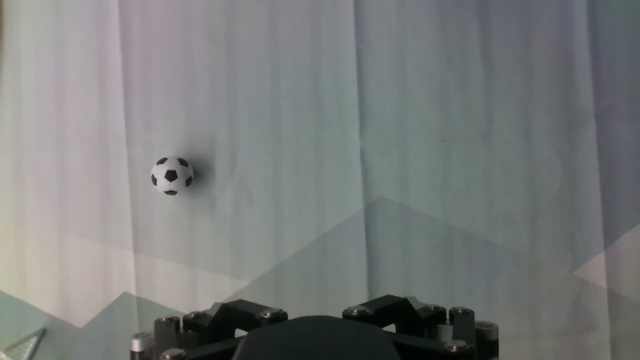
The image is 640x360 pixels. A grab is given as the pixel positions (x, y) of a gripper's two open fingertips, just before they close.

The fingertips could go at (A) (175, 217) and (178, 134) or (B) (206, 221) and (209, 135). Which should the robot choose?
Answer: A

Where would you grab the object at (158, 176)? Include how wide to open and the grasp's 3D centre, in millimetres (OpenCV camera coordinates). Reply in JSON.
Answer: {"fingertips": [[177, 205], [178, 146]], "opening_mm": 54, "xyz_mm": [-133, 0, 415]}

